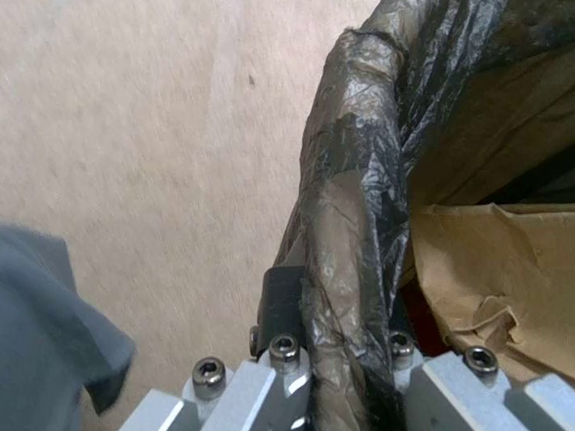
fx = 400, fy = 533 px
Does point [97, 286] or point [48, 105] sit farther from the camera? Point [48, 105].
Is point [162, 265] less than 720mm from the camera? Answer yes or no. Yes.
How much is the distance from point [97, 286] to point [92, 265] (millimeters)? 29mm.
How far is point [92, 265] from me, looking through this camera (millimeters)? 557mm.
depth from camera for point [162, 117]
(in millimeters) 697mm.
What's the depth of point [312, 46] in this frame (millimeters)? 741mm.
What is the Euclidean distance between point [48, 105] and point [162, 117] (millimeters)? 210mm.
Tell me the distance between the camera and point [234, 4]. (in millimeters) 818mm.
